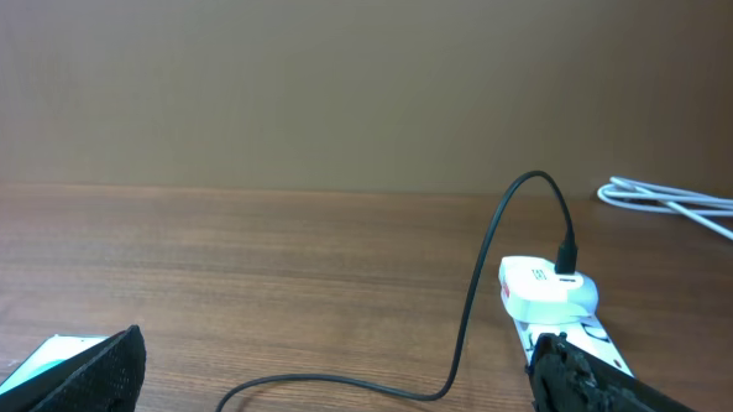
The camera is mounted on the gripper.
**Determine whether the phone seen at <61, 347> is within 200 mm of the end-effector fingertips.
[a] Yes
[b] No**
b

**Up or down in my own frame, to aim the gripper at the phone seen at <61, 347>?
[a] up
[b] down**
b

